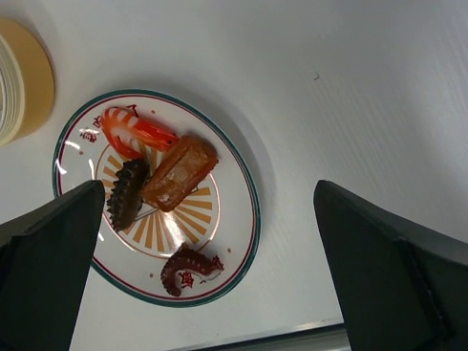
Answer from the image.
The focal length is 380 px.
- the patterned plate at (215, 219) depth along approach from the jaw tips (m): 0.07
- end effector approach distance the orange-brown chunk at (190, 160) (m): 0.10
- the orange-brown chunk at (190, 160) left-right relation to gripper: left
